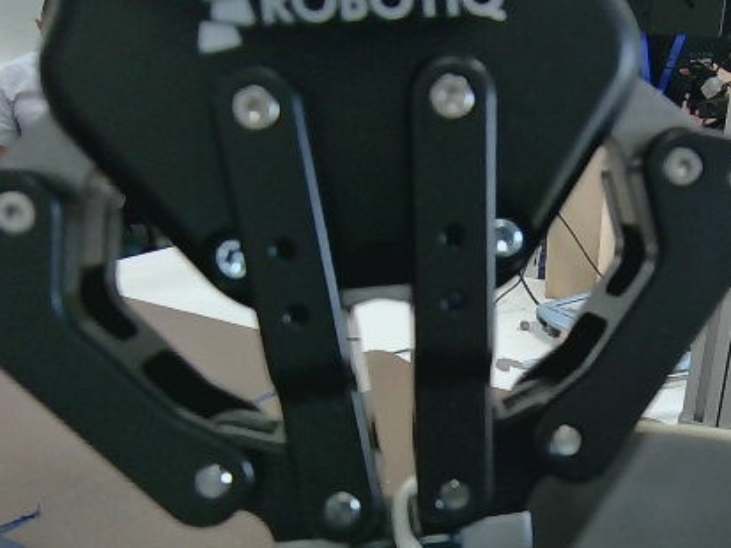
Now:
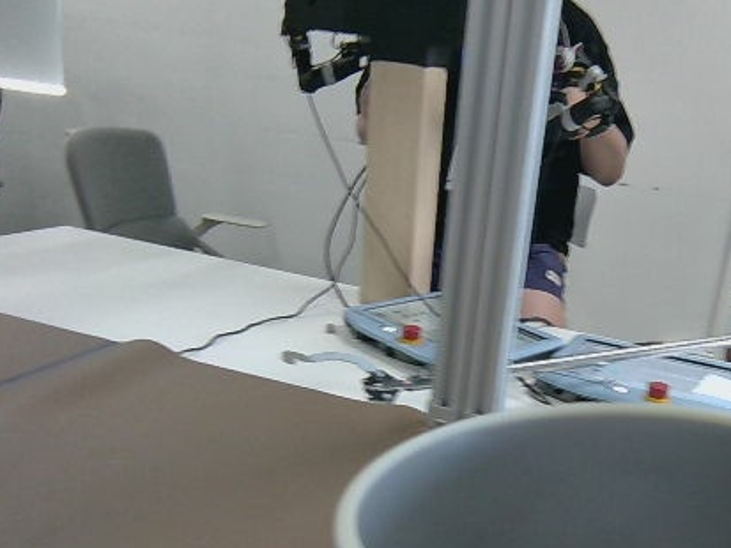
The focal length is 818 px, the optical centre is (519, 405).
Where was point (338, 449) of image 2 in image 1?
hidden
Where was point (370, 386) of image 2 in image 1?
hidden
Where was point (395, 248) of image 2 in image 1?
[583, 241]
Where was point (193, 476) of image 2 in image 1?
hidden
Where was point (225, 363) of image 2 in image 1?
hidden
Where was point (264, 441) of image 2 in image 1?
hidden
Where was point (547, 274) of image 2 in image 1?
out of view
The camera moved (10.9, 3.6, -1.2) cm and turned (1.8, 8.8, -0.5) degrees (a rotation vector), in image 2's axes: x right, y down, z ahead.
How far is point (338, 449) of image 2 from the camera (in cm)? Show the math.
Match in image 1: hidden, so can't triangulate
Depth ≈ 68.2 cm
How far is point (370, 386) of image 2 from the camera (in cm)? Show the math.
Match in image 1: hidden, so can't triangulate
Depth ≈ 98.2 cm
